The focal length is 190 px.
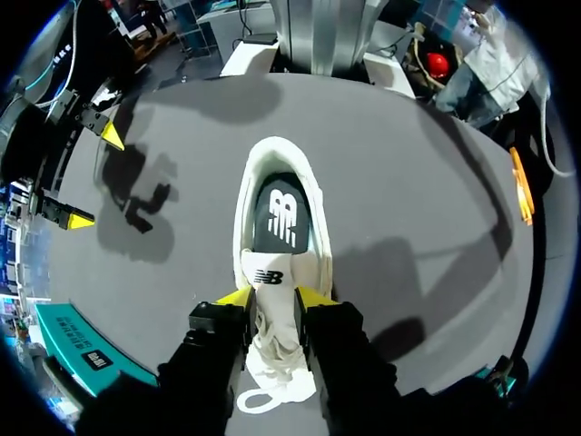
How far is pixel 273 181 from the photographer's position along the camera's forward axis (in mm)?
210

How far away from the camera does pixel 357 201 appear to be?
24.7cm

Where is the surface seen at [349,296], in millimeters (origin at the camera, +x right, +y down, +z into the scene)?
(86, 103, 221)

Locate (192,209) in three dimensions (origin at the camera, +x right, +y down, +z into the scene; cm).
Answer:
(-13.3, -1.0, 26.0)

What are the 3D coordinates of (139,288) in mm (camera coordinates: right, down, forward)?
(-238, 120, 237)

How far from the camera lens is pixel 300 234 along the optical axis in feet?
0.65

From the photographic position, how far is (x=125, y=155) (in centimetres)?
29.8

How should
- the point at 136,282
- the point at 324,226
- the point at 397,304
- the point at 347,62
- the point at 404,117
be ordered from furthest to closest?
the point at 347,62
the point at 404,117
the point at 136,282
the point at 397,304
the point at 324,226

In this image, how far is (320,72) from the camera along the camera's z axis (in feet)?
1.75

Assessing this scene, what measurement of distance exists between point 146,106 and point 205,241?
0.39m

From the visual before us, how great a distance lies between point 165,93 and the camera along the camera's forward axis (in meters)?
0.33

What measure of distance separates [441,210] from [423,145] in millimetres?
119

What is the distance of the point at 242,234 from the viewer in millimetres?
161

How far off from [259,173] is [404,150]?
25.0 cm

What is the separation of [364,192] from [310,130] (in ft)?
0.41

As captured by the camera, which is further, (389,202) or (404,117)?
(404,117)

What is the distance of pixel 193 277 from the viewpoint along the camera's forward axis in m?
0.24

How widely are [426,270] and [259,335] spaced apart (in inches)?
9.61

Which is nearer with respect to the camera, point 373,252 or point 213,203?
point 373,252

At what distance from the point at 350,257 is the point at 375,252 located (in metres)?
0.04

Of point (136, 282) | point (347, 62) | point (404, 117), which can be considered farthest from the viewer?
point (347, 62)

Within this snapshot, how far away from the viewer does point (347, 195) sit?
249 mm
